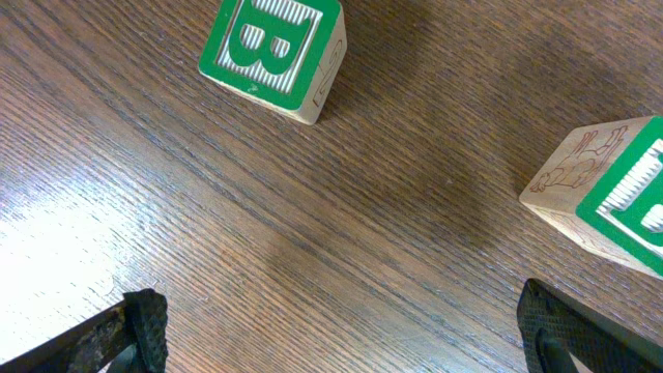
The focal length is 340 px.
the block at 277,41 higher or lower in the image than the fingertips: higher
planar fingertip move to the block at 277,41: 1.3 cm left and 6.8 cm up
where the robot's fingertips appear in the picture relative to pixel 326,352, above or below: above
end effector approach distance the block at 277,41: 2.3 cm
